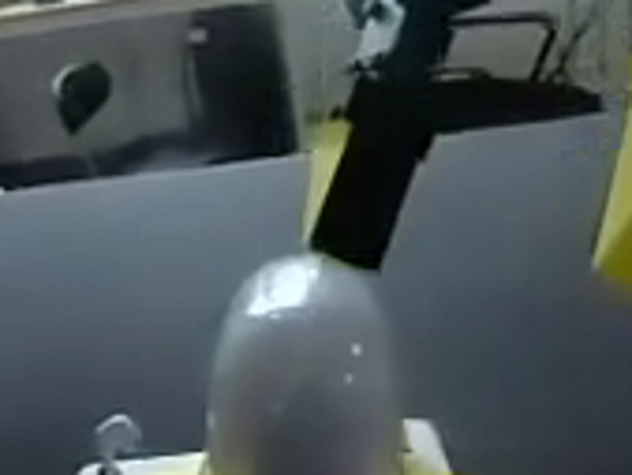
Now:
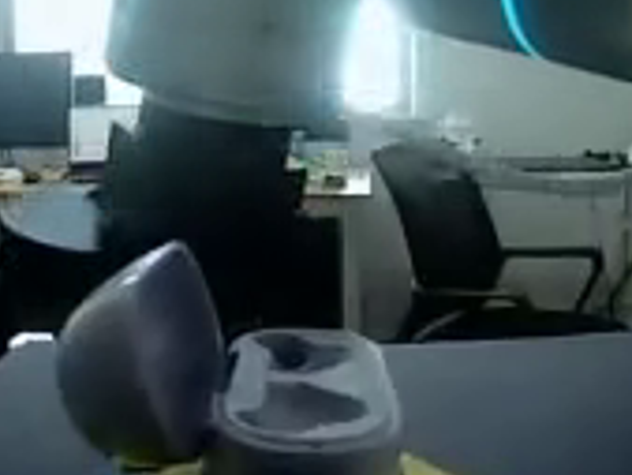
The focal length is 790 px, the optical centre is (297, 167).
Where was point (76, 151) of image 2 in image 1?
out of view
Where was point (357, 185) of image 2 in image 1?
out of view
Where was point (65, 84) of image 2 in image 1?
out of view
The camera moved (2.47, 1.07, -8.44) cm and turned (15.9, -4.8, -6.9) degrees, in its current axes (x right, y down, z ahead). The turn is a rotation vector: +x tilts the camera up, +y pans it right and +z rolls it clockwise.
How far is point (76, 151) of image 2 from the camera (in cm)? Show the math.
Match in image 1: out of view, so can't triangulate
Depth ≈ 260.7 cm
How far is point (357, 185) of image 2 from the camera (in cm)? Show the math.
Match in image 1: out of view, so can't triangulate
Depth ≈ 230.9 cm
